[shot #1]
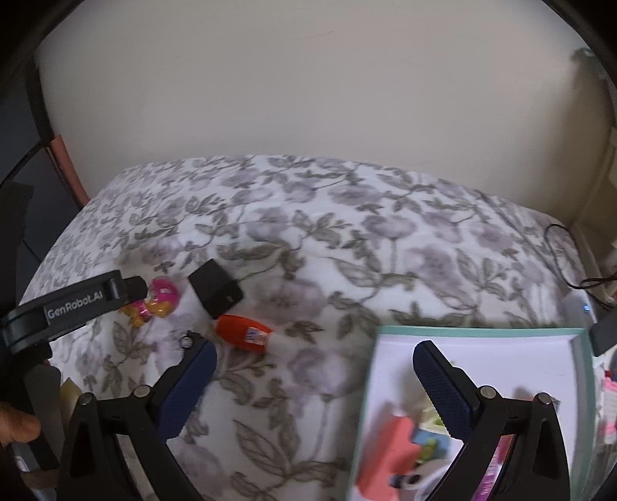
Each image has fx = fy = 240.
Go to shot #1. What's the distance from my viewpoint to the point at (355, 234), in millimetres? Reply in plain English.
The camera is 278 millimeters from the point at (355, 234).
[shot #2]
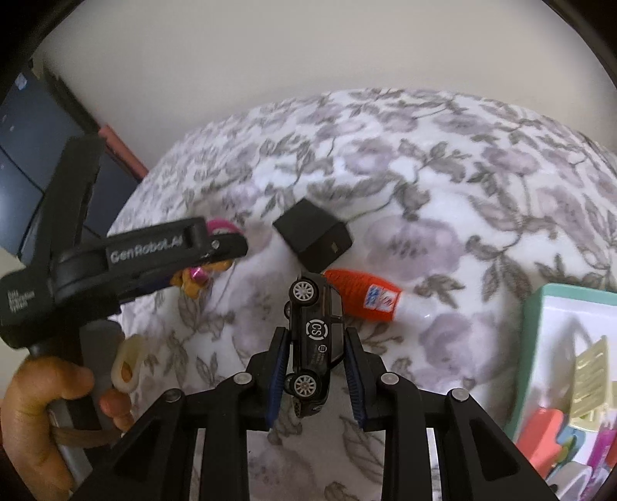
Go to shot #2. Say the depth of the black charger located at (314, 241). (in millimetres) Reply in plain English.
The depth is 160 millimeters.
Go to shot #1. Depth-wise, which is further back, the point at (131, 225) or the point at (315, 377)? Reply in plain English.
The point at (131, 225), by depth.
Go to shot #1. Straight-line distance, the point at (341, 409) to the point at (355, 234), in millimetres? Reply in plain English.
Somewhere around 193 millimeters.
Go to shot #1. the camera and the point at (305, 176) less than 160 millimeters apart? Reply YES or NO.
NO
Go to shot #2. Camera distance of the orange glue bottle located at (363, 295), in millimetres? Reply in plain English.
Looks like 142 millimeters.
